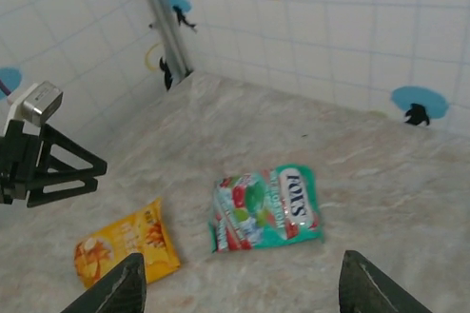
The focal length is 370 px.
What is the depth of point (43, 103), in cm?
41.2
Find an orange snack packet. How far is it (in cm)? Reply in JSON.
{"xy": [140, 232], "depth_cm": 54.3}
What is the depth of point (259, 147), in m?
0.66
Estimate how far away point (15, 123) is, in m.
0.37
